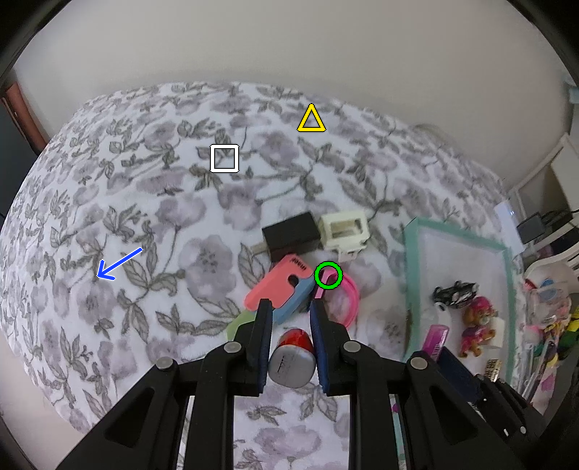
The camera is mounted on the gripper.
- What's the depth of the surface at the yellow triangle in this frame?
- 13.0 in
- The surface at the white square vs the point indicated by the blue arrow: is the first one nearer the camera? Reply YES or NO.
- NO
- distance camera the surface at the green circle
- 8.5 in
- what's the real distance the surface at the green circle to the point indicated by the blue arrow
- 11.0 in
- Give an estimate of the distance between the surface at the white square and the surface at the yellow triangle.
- 6.7 in
